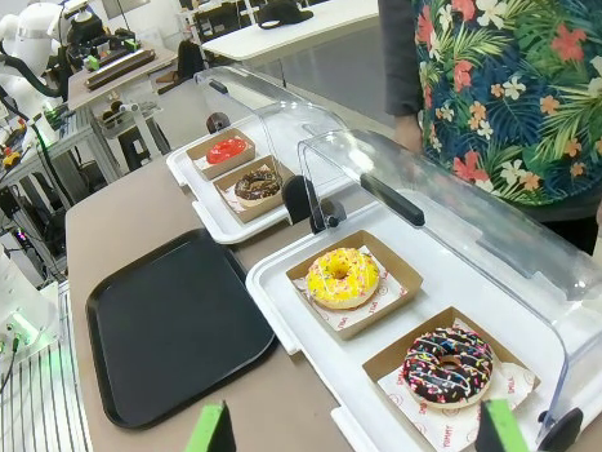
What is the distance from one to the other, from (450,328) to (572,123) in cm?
30.7

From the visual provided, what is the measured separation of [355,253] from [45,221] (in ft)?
6.639

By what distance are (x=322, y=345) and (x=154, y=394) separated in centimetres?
22.7

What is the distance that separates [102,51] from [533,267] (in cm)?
236.3

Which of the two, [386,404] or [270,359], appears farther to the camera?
[270,359]

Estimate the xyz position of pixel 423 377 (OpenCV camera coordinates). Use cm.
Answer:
(11.5, 14.1, 41.4)

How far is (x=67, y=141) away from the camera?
167.0 centimetres

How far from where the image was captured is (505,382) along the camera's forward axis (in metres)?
0.392

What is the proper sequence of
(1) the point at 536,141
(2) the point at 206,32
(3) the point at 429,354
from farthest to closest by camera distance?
1. (2) the point at 206,32
2. (1) the point at 536,141
3. (3) the point at 429,354

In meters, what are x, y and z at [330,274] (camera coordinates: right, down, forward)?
(0.036, 0.059, 0.571)

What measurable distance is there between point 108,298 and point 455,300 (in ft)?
1.826

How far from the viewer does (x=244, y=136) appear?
101.6cm

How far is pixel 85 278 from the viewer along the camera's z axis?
2.734 feet

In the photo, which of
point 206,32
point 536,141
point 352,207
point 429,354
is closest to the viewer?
point 429,354

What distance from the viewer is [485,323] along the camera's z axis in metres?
0.476

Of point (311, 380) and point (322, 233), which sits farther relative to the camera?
point (322, 233)

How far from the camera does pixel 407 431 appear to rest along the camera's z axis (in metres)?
0.409

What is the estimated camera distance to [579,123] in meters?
0.507

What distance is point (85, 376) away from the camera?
61.5 cm

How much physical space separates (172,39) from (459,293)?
5707mm

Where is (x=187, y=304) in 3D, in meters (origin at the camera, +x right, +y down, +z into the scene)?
(-0.168, 0.112, 0.671)

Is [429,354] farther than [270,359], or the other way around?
[270,359]

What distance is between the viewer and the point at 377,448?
403mm
